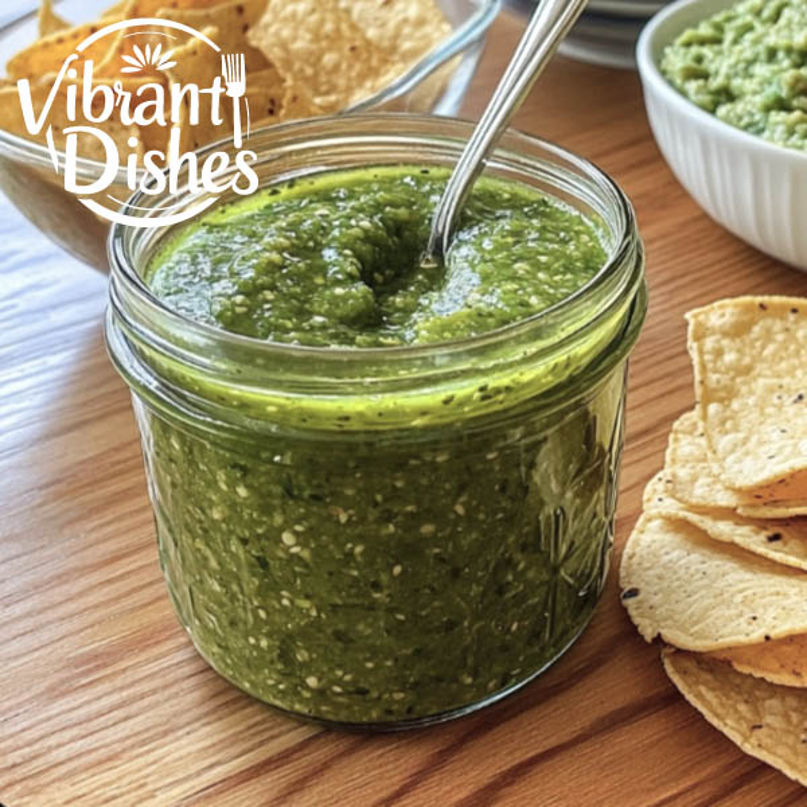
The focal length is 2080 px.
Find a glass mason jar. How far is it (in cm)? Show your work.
Pixel: (386, 464)
Edge pixels: (295, 712), (510, 136)
Size in pixels = sqrt((510 - 295)^2 + (712 - 136)^2) = 615 px
Actual size ≈ 9.5 cm
Depth = focal length * actual size / size in pixels = 2080 * 9.5 / 615 = 32.1 cm
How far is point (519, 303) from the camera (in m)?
0.320
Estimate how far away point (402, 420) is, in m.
0.306
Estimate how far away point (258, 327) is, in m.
0.318
